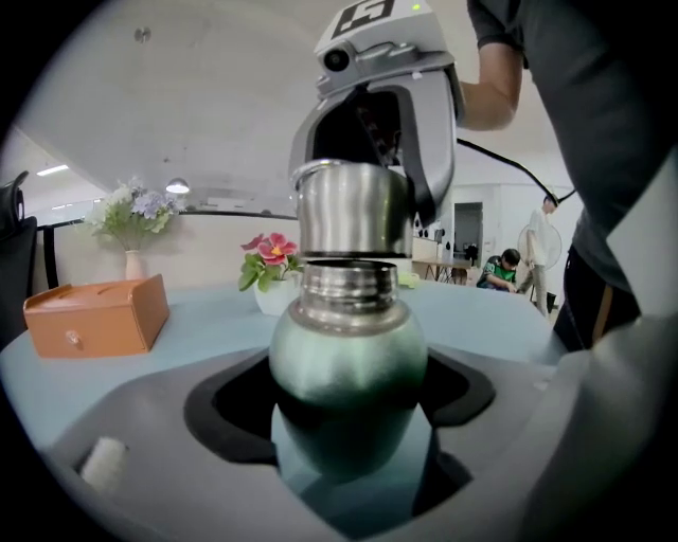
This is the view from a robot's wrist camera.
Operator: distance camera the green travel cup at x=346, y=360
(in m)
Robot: 0.061
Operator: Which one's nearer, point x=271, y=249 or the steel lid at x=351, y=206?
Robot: steel lid at x=351, y=206
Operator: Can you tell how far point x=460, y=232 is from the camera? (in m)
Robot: 3.559
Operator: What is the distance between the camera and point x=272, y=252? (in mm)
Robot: 245
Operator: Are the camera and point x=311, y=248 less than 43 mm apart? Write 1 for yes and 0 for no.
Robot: 0
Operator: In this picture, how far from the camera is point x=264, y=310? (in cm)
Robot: 27.8
